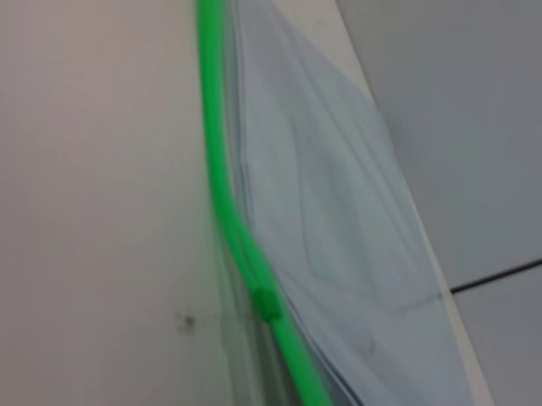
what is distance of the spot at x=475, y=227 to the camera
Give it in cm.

Around 42.2 cm.

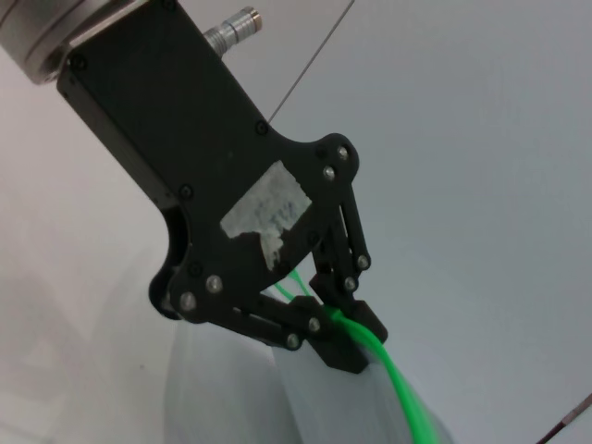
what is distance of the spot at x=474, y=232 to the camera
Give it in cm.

Around 48.8 cm.

